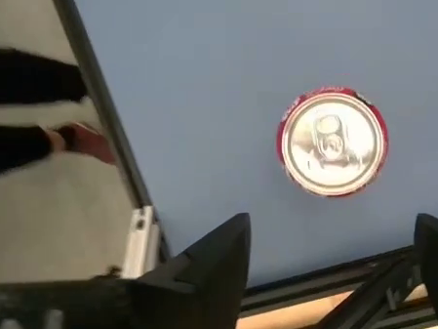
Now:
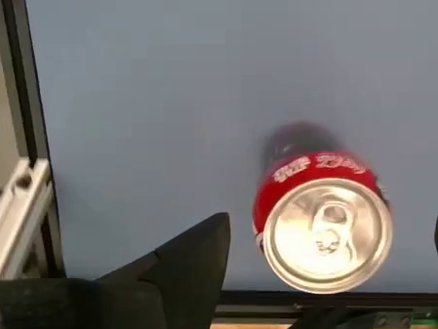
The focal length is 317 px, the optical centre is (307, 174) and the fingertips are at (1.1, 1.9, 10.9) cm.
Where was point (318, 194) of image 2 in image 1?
[313, 116]
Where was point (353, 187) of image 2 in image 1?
[335, 100]
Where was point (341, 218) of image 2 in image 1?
[336, 126]
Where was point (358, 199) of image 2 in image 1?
[343, 107]
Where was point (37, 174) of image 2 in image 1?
[146, 216]
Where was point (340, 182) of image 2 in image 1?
[325, 100]
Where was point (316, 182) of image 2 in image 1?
[307, 107]
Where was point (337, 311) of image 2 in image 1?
[408, 258]
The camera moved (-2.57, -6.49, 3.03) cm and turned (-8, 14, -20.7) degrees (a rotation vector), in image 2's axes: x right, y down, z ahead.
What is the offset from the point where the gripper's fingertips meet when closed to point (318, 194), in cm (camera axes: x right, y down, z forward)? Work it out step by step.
Same point in image 1: (313, 116)
Lens distortion: small
With the camera's turn undone = (313, 116) rotated by (8, -14, 20.7) degrees = (265, 60)
Disparity in y = 60 - 194 = -134 px
Pixels from centre = 60 - 174 = -114 px
Depth = (focal length * move down - pixels from centre * move ahead) / disparity = (317 * (-6.49) - (-114) * 3.03) / (-134) = (-2057.33 - (-345.42)) / (-134) = -1711.91 / (-134) = 12.8 cm
Right of the camera = (x - centre x) * depth / focal length = (318 - 307) * 12.8 / 317 = 0.4 cm
Down from the camera = (y - centre y) * depth / focal length = (194 - 174) * 12.8 / 317 = 0.8 cm
Offset = (right, down, depth) - fingertips = (0.4, 0.8, 12.8) - (1.1, 1.9, 10.9) = (-0.7, -1.1, 1.9) cm
Between the fingers? no
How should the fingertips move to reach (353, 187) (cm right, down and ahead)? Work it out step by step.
Same point in image 1: (335, 100)
Lens distortion: small
With the camera's turn undone = (335, 100) rotated by (8, -14, 20.7) degrees = (292, 54)
Disparity in y = 54 - 187 = -133 px
Pixels from centre = 54 - 174 = -120 px
Depth = (focal length * move down - pixels from centre * move ahead) / disparity = (317 * (-6.49) - (-120) * 3.03) / (-133) = (-2057.33 - (-363.6)) / (-133) = -1693.73 / (-133) = 12.7 cm
Right of the camera = (x - centre x) * depth / focal length = (353 - 307) * 12.7 / 317 = 1.8 cm
Down from the camera = (y - centre y) * depth / focal length = (187 - 174) * 12.7 / 317 = 0.5 cm
Offset = (right, down, depth) - fingertips = (1.8, 0.5, 12.7) - (1.1, 1.9, 10.9) = (0.7, -1.4, 1.8) cm
Between the fingers? no
